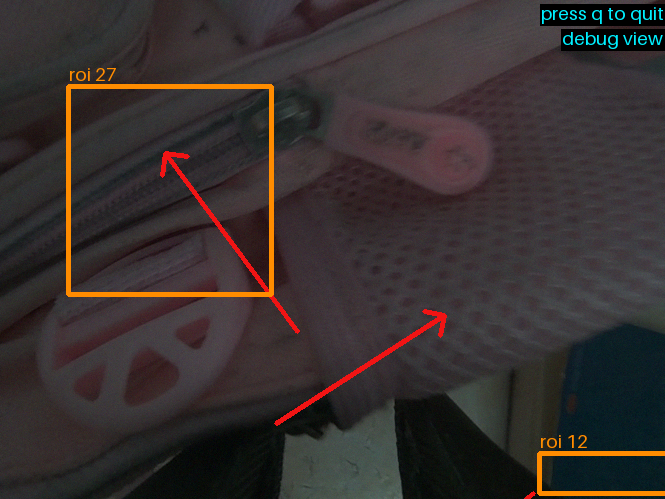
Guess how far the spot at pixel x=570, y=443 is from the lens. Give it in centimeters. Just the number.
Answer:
16.5
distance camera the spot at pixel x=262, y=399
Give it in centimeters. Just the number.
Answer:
6.5
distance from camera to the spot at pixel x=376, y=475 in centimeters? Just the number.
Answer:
15.4
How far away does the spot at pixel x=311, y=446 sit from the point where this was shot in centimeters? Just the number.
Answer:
15.0
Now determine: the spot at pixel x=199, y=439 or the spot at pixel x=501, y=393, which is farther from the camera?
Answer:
spot at pixel x=501, y=393
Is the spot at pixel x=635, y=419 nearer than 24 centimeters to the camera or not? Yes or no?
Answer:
Yes
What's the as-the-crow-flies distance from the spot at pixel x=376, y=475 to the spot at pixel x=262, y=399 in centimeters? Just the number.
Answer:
11.2
